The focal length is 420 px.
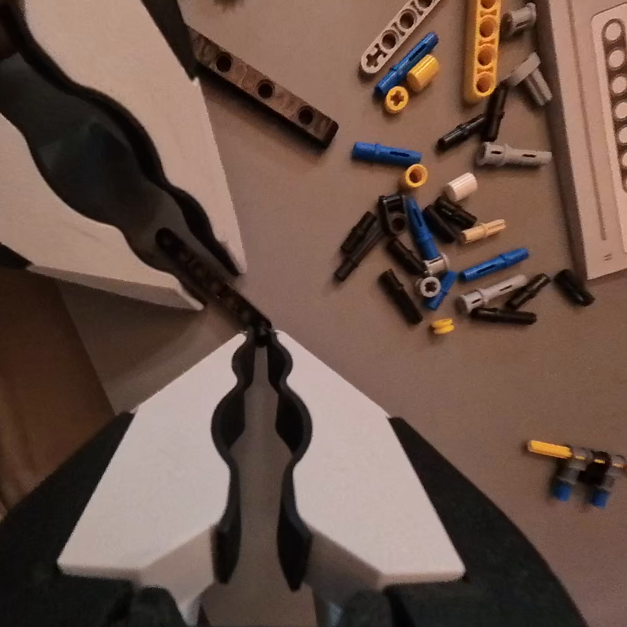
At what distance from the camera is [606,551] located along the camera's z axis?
19.5 centimetres

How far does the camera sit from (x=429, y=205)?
0.566ft

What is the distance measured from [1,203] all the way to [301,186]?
3.93 inches

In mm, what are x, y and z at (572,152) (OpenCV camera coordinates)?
(88, -53, 170)

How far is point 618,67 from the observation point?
169 mm

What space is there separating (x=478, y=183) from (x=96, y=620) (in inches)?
6.90

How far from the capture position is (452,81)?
16.9 centimetres

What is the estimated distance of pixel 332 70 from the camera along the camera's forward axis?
16.4 centimetres

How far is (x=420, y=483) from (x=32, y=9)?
12.1 cm

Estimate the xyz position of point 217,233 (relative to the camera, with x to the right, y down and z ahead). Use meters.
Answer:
(-0.032, -0.024, 0.138)

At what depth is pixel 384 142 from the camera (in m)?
0.169

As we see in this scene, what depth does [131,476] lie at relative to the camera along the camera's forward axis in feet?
0.236

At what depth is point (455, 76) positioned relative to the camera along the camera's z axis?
16.9 centimetres

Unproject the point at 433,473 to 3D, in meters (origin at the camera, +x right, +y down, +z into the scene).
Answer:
(0.022, 0.031, 0.080)

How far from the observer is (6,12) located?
0.093 m
